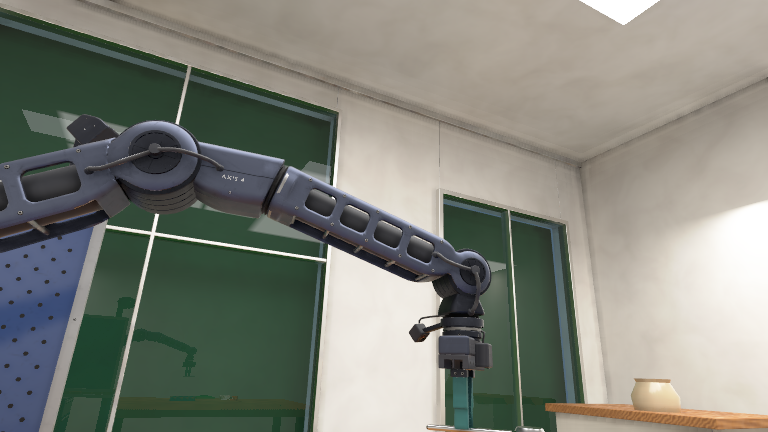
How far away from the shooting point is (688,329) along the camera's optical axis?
342.5 centimetres

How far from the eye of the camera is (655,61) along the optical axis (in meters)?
3.16

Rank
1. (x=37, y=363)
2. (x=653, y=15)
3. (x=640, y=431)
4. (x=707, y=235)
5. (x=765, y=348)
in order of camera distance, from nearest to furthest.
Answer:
1. (x=37, y=363)
2. (x=640, y=431)
3. (x=653, y=15)
4. (x=765, y=348)
5. (x=707, y=235)

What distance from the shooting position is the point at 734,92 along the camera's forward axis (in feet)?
11.33

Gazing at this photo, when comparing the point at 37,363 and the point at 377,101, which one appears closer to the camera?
the point at 37,363

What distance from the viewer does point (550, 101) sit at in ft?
11.99

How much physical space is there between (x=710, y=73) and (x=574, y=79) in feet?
3.11

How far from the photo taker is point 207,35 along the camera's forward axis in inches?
120.39

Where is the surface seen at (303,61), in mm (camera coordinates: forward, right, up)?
(3296, -594, 1140)

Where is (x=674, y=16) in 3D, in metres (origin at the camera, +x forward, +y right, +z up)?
(2.769, 1.801, 1.237)

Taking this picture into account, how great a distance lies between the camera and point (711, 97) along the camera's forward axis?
138.82 inches

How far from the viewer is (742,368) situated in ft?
10.08

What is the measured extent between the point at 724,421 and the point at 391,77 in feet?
9.57

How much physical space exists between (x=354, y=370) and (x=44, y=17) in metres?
2.81

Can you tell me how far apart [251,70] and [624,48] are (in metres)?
2.59

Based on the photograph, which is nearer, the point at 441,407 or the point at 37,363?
the point at 37,363

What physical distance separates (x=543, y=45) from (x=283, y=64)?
184.1cm

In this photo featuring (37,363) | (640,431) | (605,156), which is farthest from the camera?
(605,156)

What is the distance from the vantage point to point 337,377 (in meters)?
2.84

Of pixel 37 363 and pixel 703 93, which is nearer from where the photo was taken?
pixel 37 363

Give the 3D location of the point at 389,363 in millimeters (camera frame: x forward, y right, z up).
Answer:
(3038, 37, -1003)

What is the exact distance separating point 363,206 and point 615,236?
406.0 centimetres

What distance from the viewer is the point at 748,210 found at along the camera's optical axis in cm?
321.9
